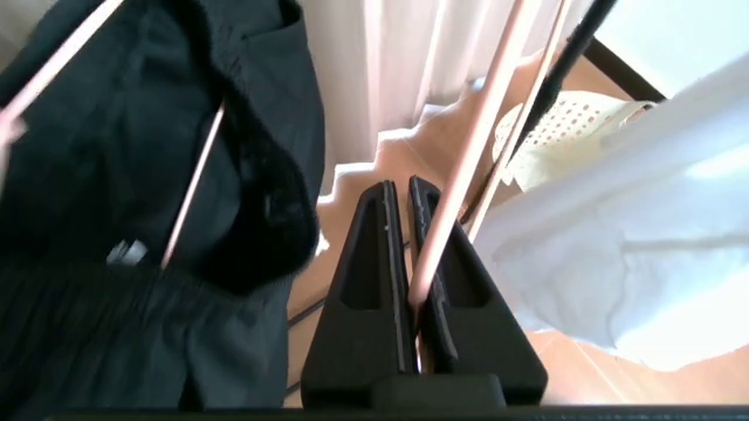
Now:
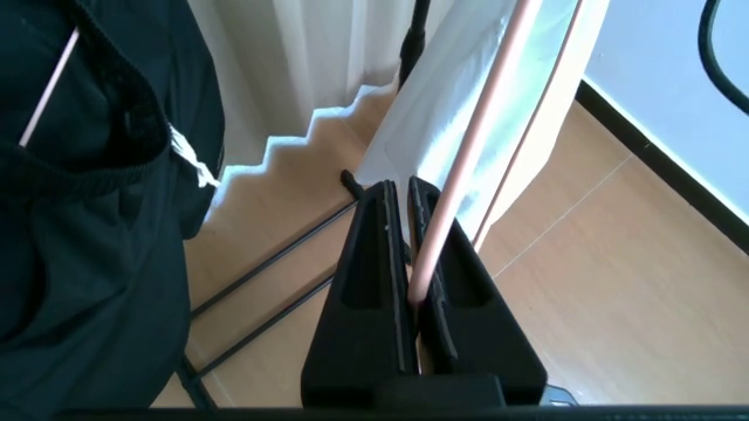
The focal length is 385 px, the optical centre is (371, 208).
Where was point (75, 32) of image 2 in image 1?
[220, 110]
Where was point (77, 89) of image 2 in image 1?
[214, 168]
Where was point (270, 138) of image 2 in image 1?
[338, 166]
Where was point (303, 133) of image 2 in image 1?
[371, 159]
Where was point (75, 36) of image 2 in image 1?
[220, 115]
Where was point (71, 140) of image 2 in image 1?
[210, 231]
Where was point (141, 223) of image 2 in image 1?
[272, 314]
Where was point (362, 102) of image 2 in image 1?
[426, 121]
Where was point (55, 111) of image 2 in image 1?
[198, 201]
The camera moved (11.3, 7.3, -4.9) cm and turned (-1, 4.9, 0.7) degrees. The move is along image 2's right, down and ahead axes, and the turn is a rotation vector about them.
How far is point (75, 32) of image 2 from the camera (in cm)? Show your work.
Same point in image 1: (220, 110)
Lens distortion: small
Without the rotation = (220, 110) rotated by (1, -4.9, -0.7) degrees = (178, 101)
Disparity in x = 178 − 75 = 103 px
Pixels from centre = 178 − 371 = -193 px
Depth = (focal length × move right − pixels from centre × move ahead) ÷ disparity = (385 × 11.3 − (-193) × (-4.9)) ÷ 103 = (4350.5 − 945.7) ÷ 103 = 3404.8 ÷ 103 = 33.1 cm
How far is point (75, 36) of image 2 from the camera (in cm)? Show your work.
Same point in image 1: (220, 115)
Lens distortion: small
Without the rotation = (220, 115) rotated by (1, -4.9, -0.7) degrees = (179, 106)
Disparity in x = 179 − 75 = 104 px
Pixels from centre = 179 − 371 = -192 px
Depth = (focal length × move right − pixels from centre × move ahead) ÷ disparity = (385 × 11.3 − (-192) × (-4.9)) ÷ 104 = (4350.5 − 940.8) ÷ 104 = 3409.7 ÷ 104 = 32.8 cm
